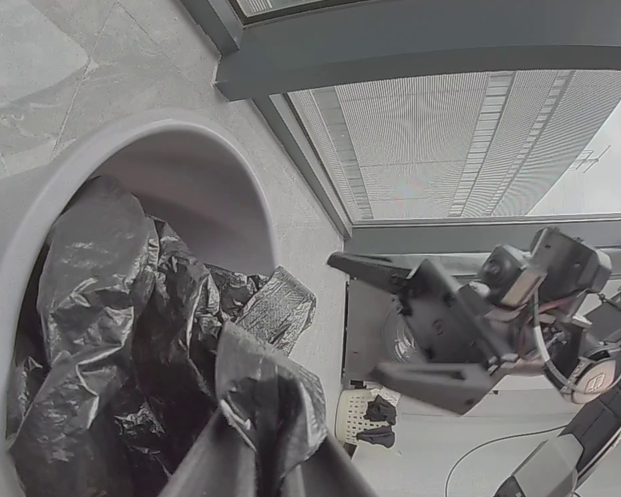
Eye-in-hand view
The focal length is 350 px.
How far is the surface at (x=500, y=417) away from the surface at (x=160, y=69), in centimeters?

281.1 cm

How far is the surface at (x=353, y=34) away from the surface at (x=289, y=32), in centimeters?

12.6 cm

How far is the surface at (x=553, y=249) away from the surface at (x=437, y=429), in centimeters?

244.0 cm

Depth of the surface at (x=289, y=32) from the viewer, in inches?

22.4 in

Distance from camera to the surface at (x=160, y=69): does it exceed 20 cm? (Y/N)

Y

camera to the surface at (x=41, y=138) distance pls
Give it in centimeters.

27.4 cm

